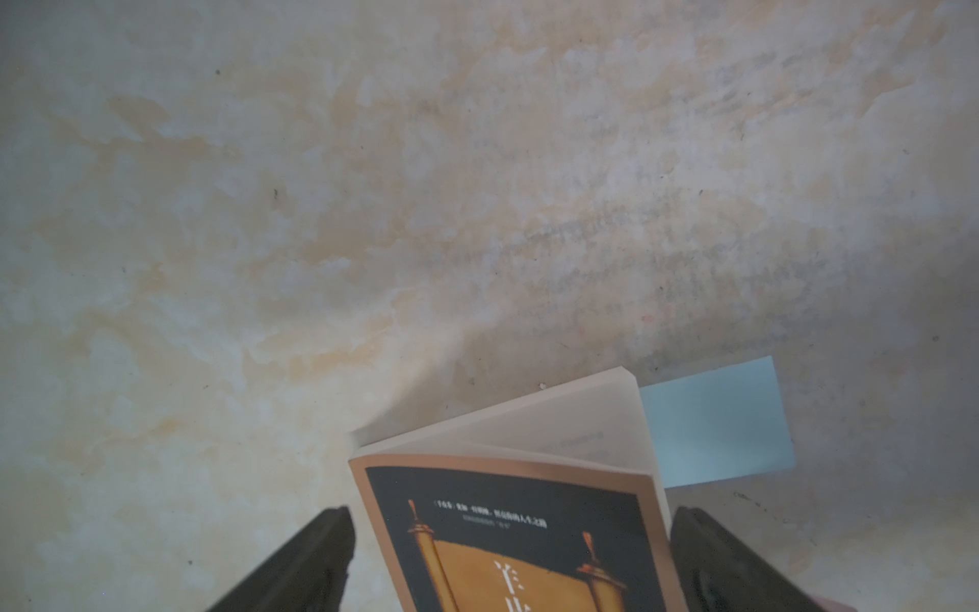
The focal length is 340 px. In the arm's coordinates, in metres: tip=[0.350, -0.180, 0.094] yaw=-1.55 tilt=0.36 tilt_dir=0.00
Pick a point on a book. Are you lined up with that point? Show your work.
Book: pixel (514, 498)
Spot straight below the gripper: (496, 449)
Error right in the image: about 0.007 m
Error up in the image: about -0.016 m
Image right, in the arm's axes = (cos(yaw), sin(yaw)) = (cos(-1.55), sin(-1.55)) = (0.021, -1.000)
Image up, in the arm's axes = (-sin(yaw), cos(yaw)) = (1.000, 0.021)
Move = error right * image right + error up * image up = 0.007 * (0.021, -1.000) + (-0.016) * (1.000, 0.021) = (-0.016, -0.007) m
Goal = tip + move = (0.350, -0.180) + (-0.016, -0.007) = (0.334, -0.187) m
Distance to move = sqrt((-0.016)^2 + (-0.007)^2) = 0.017 m
Lined up (within 0.02 m)? 0.017 < 0.02, so yes
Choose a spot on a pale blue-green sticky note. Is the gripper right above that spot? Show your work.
Pale blue-green sticky note: pixel (715, 415)
Spot straight below the gripper: (496, 449)
Error right in the image: about 0.111 m
Error up in the image: about -0.004 m
Image right, in the arm's axes = (cos(yaw), sin(yaw)) = (cos(-1.55), sin(-1.55)) = (0.021, -1.000)
Image up, in the arm's axes = (-sin(yaw), cos(yaw)) = (1.000, 0.021)
Move = error right * image right + error up * image up = 0.111 * (0.021, -1.000) + (-0.004) * (1.000, 0.021) = (-0.002, -0.111) m
Goal = tip + move = (0.350, -0.180) + (-0.002, -0.111) = (0.348, -0.291) m
Distance to move = sqrt((-0.002)^2 + (-0.111)^2) = 0.111 m
Lined up (within 0.02 m)? 0.111 >= 0.02, so no
